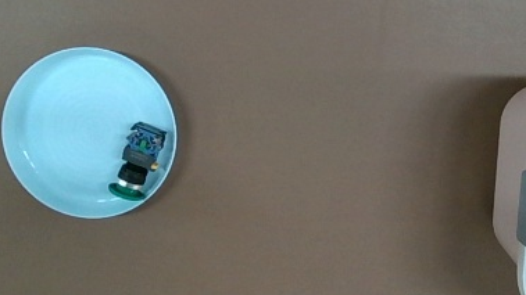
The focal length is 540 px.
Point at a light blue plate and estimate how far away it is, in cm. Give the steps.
Location: (71, 110)
Edge pixels: (2, 132), (175, 132)
Span in the image = 175 - 2 = 173 px
True span ~ 18.1 cm
Distance from the camera = focal length * true span / span in the image = 540 * 18.1 / 173 = 56.5 cm
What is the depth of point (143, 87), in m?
0.576
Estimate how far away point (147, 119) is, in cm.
58.0
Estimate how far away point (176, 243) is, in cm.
60.1
